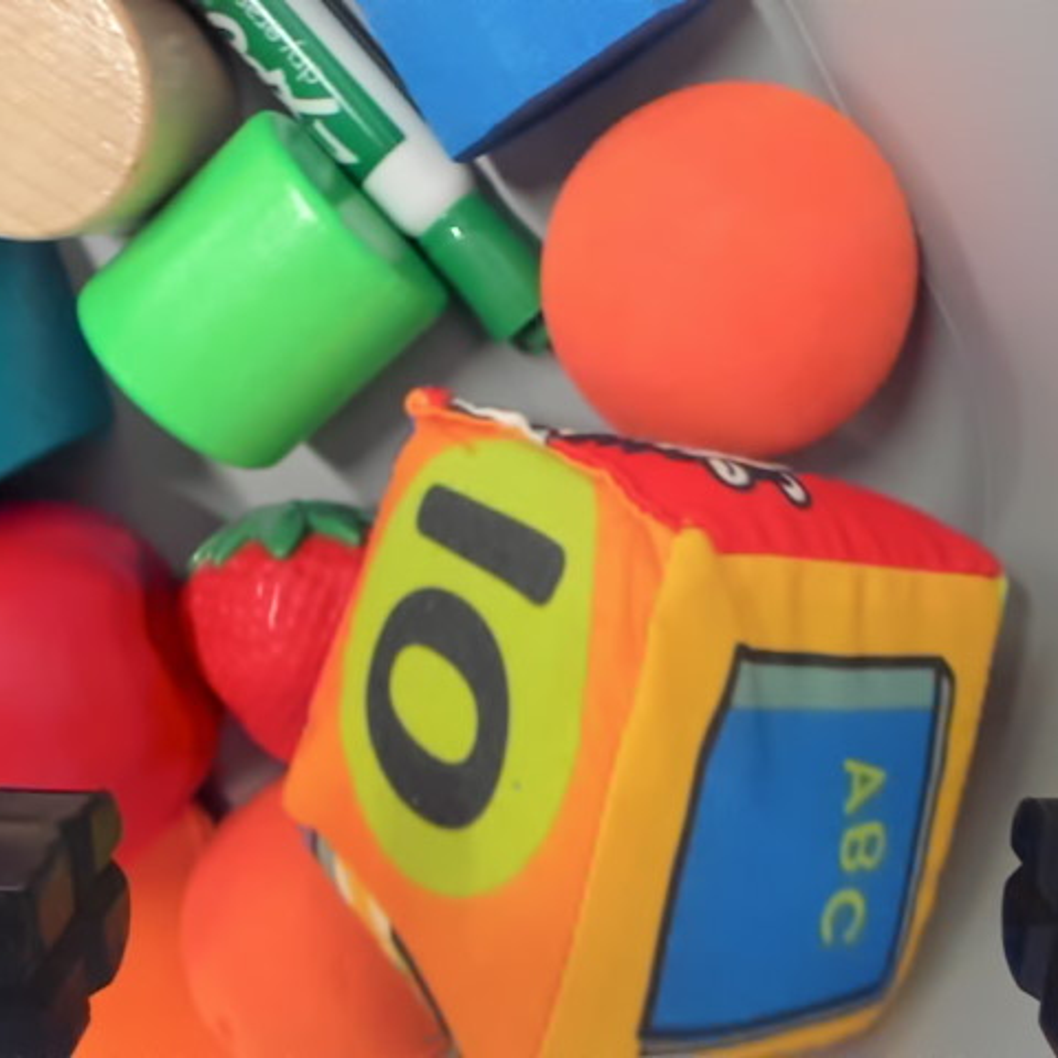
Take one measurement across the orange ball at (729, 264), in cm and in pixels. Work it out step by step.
Actual span ≈ 5.6 cm
Edge pixels: (550, 233), (913, 297)
Span in pixels = √((913 - 550)² + (297 - 233)²) = 369 px
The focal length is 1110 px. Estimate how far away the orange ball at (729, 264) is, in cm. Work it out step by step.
Distance from the camera = focal length · actual span / span in pixels = 1110 · 5.6 / 369 = 16.8 cm
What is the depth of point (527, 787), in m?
0.138
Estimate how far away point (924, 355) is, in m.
0.201
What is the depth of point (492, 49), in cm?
16.1
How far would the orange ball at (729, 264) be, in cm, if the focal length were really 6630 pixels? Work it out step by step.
Distance from the camera = focal length · actual span / span in pixels = 6630 · 5.6 / 369 = 100.6 cm
